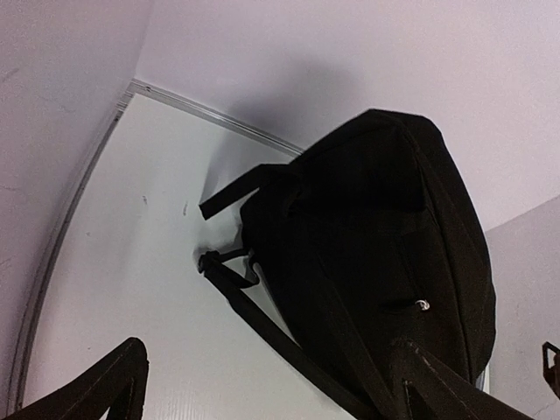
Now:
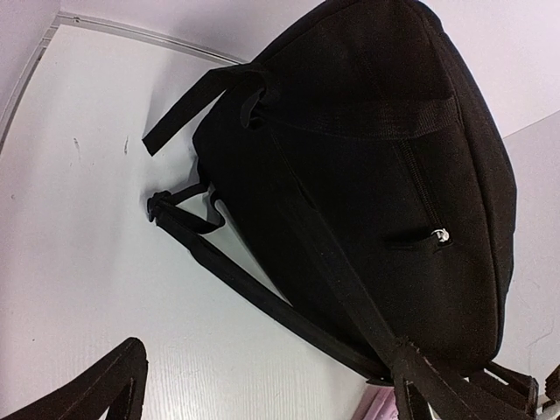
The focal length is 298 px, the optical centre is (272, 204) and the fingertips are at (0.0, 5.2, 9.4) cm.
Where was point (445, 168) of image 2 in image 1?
[424, 256]
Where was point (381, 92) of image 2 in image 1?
[383, 200]
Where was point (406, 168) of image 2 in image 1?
[398, 255]
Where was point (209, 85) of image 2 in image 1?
[258, 175]
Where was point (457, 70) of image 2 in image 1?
[437, 184]
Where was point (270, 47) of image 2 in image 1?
[307, 153]
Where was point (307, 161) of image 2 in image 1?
[327, 242]
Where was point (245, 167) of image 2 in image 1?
[280, 240]
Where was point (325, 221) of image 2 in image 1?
[337, 288]
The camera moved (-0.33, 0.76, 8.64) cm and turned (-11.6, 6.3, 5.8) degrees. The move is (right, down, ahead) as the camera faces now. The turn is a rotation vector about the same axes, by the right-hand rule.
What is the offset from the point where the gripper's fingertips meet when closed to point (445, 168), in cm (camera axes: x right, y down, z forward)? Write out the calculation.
Same point in image 1: (424, 256)
Lens distortion: large, but it has little effect on this depth
Without the rotation = (424, 256) rotated by (11.6, -6.3, -5.8) degrees = (385, 181)
Disparity in x = 385 - 445 = -60 px
Pixels from centre = 385 - 272 = 113 px
Depth = (focal length * move right - pixels from centre * move ahead) / disparity = (298 * (-0.33) - 113 * 8.64) / (-60) = (-98.34 - 976.32) / (-60) = -1074.66 / (-60) = 17.9 cm
Right of the camera ~ 11.8 cm
Down from the camera ~ -2.5 cm
From the fingertips = (right, down, depth) - fingertips = (11.8, -2.5, 17.9) - (0.0, 5.2, 9.4) = (11.8, -7.7, 8.5) cm
Is that point where the fingertips would close? no
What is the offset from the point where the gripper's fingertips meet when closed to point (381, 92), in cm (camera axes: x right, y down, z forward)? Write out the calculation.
Same point in image 1: (383, 200)
Lens distortion: too large to triangulate
Estimated depth ~ 17.9 cm
Right of the camera ~ 7.2 cm
Down from the camera ~ -7.4 cm
From the fingertips = (right, down, depth) - fingertips = (7.2, -7.4, 17.9) - (0.0, 5.2, 9.4) = (7.2, -12.6, 8.5) cm
Is that point where the fingertips would close? no
